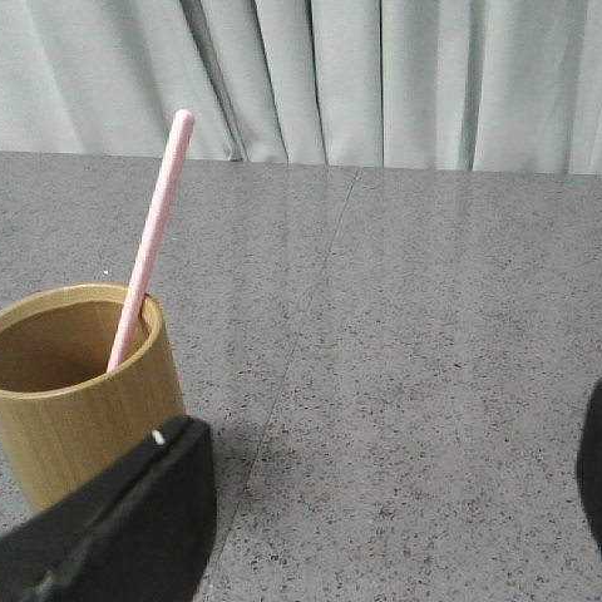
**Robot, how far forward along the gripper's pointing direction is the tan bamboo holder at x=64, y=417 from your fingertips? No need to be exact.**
It's 119mm.

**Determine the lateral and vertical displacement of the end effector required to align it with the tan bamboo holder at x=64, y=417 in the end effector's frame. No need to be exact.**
The in-plane displacement from the gripper axis to the tan bamboo holder at x=64, y=417 amounts to 132mm left and 67mm down.

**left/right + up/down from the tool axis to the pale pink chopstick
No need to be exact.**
Move 90mm left and 41mm up to align with the pale pink chopstick.

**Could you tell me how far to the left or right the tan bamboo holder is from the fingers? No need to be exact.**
132mm left or so.

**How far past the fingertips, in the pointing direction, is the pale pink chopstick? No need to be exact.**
Around 175mm to go.

